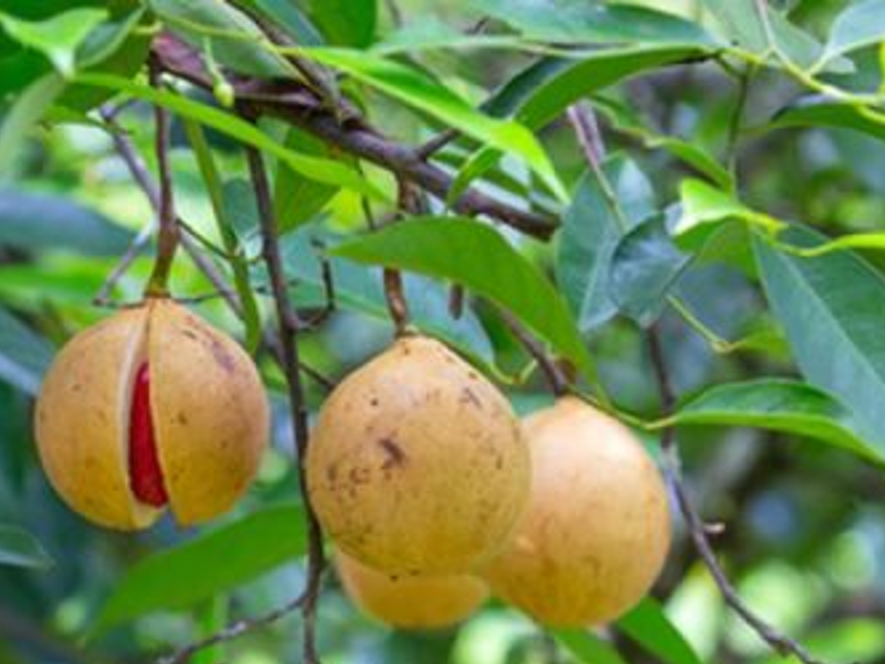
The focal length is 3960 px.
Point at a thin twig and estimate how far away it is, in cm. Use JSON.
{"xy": [318, 582], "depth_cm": 112.4}
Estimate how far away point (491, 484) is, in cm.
108.9
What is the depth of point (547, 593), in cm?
120.6
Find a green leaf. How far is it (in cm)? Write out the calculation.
Pixel: (243, 134)
Endpoints: (78, 76), (387, 196)
Span in the image = sqrt((387 - 78)^2 + (196 - 76)^2) = 331 px
Real span ≈ 8.6 cm
Depth = focal length * real span / span in the image = 3960 * 8.6 / 331 = 102.9 cm
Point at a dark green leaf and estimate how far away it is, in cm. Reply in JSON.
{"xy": [878, 366], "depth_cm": 107.7}
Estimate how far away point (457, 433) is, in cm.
108.5
